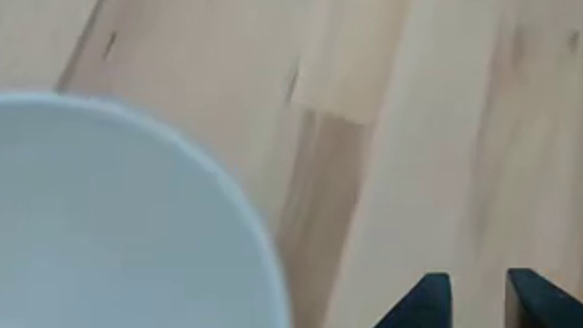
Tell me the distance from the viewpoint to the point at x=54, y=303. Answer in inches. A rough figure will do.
10 inches

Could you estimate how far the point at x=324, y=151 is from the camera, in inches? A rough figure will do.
11 inches

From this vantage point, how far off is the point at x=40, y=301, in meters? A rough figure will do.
0.25 meters

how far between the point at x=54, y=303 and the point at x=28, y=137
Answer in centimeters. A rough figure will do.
7 centimeters

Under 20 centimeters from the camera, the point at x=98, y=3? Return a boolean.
false

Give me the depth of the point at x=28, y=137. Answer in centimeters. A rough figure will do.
21 centimeters

